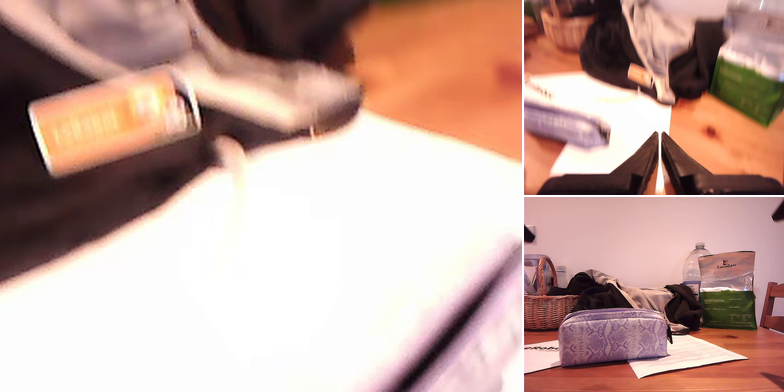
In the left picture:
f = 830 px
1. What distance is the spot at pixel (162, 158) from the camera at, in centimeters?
47.2
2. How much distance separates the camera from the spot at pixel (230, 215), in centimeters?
46.8
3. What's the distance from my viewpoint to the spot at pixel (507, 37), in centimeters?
62.0
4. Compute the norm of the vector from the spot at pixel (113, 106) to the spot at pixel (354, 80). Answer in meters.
0.153
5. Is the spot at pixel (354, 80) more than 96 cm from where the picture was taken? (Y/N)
N
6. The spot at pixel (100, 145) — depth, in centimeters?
50.9
